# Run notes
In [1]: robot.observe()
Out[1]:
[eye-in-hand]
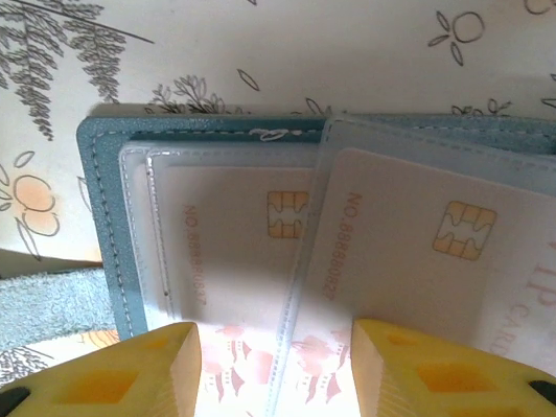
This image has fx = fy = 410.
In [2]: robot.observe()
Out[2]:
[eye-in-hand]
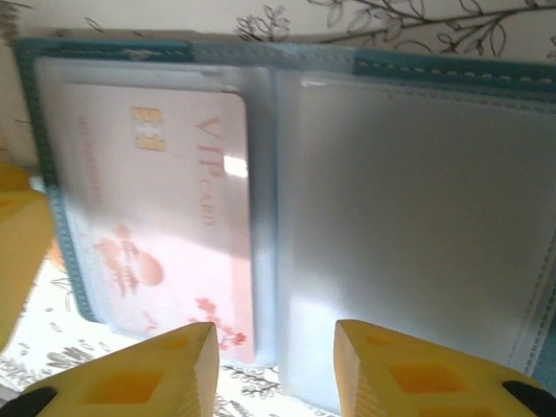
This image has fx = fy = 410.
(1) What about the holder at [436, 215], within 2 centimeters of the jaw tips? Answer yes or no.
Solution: no
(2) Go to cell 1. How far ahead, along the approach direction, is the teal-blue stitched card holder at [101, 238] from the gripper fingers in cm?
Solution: roughly 1.8 centimeters
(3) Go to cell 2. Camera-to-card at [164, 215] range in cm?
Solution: roughly 11.9 centimeters
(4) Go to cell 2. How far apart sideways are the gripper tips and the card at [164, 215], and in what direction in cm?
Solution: 3.2 centimeters left
